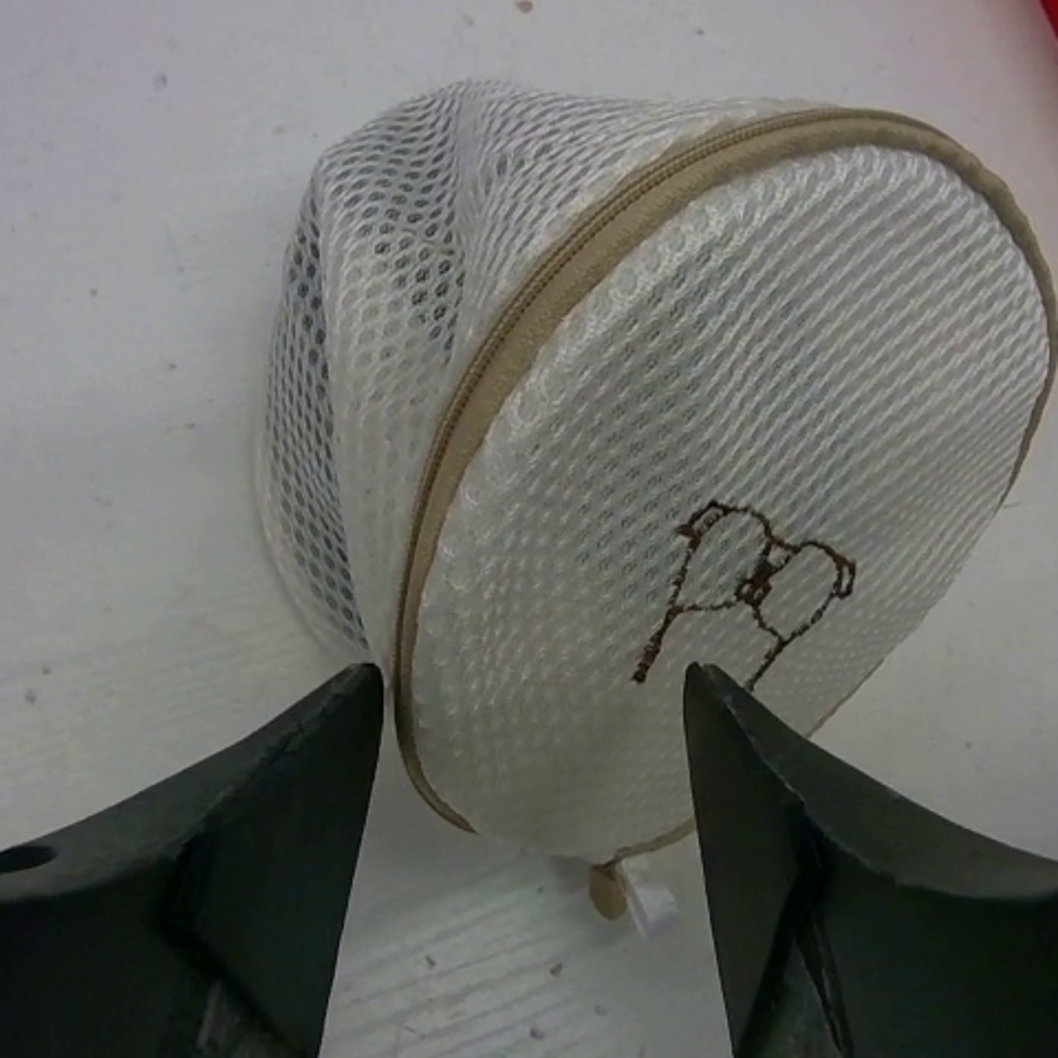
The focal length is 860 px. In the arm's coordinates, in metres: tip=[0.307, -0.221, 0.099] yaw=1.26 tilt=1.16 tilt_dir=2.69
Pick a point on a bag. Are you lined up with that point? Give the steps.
Bag: at (653, 386)
Going straight down, the gripper lands at: (544, 677)
Gap right in the image: about 0.006 m
Gap up in the image: about 0.039 m
Image right, in the arm's axes = (cos(yaw), sin(yaw)) = (cos(1.26), sin(1.26)) = (0.306, 0.952)
Image up, in the arm's axes = (-sin(yaw), cos(yaw)) = (-0.952, 0.306)
Move = gap right * image right + gap up * image up = 0.006 * (0.306, 0.952) + 0.039 * (-0.952, 0.306) = (-0.035, 0.018) m
New position = tip + move = (0.307, -0.221) + (-0.035, 0.018) = (0.272, -0.203) m
Length of the move = sqrt((-0.035)^2 + 0.018^2) = 0.039 m
Lined up (within 0.02 m)? 0.039 >= 0.02, so no
